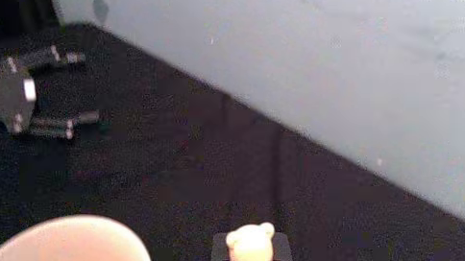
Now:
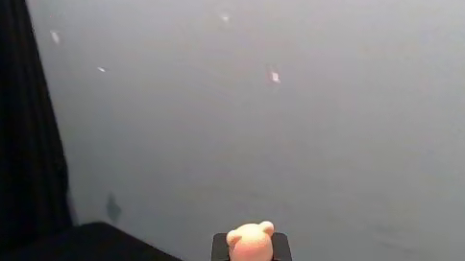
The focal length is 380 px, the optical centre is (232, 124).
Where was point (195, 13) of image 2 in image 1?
out of view
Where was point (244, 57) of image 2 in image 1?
out of view
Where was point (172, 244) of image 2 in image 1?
[163, 47]
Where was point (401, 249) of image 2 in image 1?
[434, 54]
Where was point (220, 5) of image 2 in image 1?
out of view
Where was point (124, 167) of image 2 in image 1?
out of view
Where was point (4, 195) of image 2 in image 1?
out of view
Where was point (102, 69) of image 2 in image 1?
out of view
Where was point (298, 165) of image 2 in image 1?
out of view
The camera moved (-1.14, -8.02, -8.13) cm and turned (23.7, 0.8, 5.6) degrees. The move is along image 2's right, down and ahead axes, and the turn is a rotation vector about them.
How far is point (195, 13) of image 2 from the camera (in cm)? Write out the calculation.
Match in image 1: out of view, so can't triangulate
Estimated depth ≈ 56.5 cm
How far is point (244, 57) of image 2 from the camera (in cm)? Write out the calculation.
Match in image 1: out of view, so can't triangulate
Estimated depth ≈ 52.5 cm
